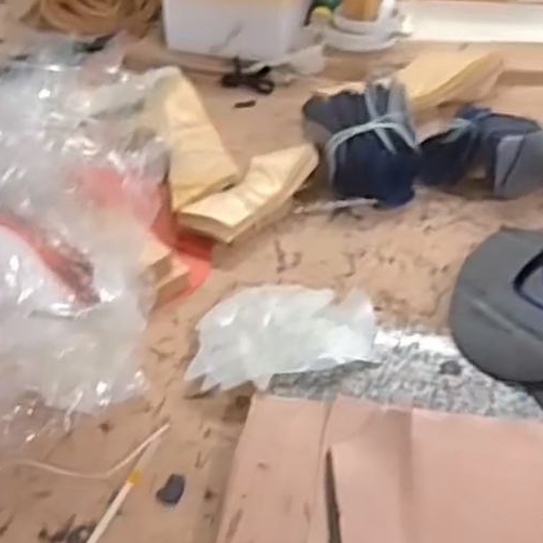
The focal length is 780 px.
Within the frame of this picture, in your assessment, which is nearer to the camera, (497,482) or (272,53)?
(497,482)

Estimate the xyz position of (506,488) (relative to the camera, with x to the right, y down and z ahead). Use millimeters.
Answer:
(153, 140, 517)

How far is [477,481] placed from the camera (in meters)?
0.521

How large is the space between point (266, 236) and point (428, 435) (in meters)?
0.267

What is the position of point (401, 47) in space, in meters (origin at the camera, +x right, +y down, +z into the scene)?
(0.160, -0.276, 0.938)

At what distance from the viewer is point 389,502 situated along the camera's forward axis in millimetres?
512

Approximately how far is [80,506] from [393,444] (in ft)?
0.722

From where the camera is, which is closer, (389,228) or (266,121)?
(389,228)

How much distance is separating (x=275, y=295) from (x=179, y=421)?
0.134 metres

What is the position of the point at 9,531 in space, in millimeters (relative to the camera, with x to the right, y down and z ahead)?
(-179, 177, 542)

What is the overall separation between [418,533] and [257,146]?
0.482 metres

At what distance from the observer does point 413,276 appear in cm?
69.3

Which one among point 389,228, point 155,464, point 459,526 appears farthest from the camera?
point 389,228

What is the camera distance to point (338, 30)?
36.58 inches

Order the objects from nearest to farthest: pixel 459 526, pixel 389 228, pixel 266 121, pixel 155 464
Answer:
pixel 459 526
pixel 155 464
pixel 389 228
pixel 266 121

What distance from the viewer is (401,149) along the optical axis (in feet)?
2.425

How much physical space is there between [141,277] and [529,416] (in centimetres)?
31.0

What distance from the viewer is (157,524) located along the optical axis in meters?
0.539

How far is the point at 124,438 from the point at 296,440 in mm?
133

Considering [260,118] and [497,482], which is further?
[260,118]

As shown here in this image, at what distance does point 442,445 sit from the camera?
538 mm

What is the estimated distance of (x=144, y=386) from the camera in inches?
24.18

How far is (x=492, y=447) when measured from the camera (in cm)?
53.7
